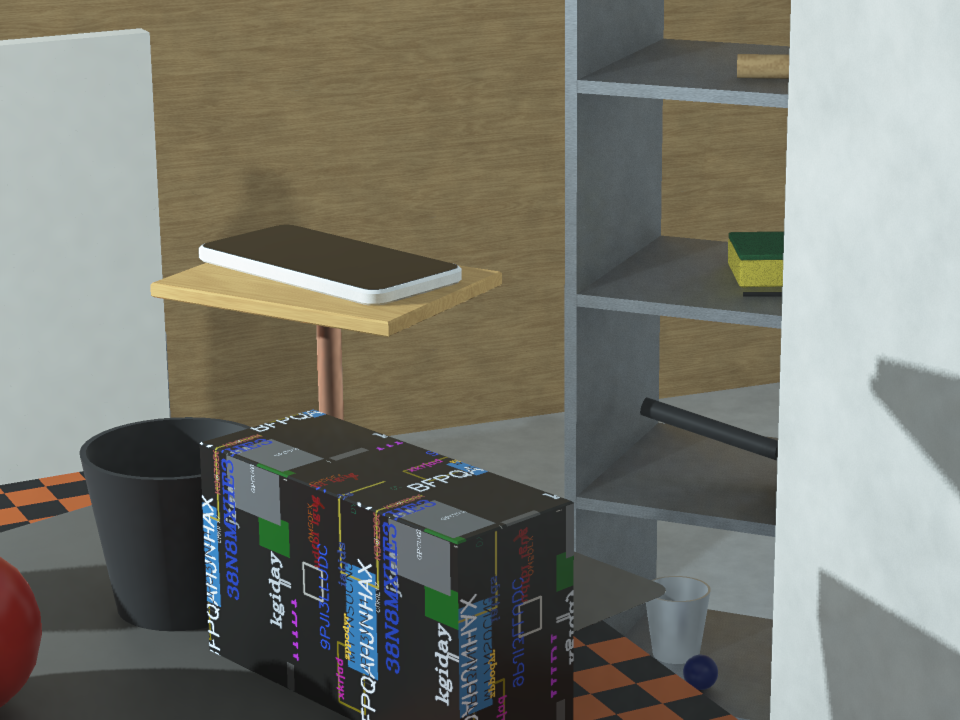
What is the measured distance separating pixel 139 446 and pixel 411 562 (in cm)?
23.9

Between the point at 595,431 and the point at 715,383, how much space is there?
6.147 ft

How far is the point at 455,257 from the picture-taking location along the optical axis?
13.840 ft

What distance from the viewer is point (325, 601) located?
1.026 m

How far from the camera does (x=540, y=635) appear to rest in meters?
0.999

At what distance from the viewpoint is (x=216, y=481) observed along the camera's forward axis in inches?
42.05

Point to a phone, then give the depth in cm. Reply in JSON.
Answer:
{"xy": [331, 264], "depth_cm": 123.5}

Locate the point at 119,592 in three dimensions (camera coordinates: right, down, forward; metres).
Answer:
(-0.173, 0.111, 1.130)

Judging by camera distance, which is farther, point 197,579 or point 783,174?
point 783,174

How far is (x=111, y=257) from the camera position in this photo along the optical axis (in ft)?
5.555

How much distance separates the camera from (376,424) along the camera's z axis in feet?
13.952

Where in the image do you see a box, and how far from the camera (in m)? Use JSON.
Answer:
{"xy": [387, 575], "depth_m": 0.990}

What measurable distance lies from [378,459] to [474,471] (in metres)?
0.046

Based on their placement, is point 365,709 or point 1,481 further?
point 1,481

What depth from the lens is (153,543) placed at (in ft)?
3.621

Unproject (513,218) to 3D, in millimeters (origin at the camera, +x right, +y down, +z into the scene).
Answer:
(60, -254, 4239)

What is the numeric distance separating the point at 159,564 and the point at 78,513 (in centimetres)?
18.0

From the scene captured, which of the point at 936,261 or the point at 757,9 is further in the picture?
the point at 757,9

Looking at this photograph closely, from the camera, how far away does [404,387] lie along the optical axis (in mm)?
4253
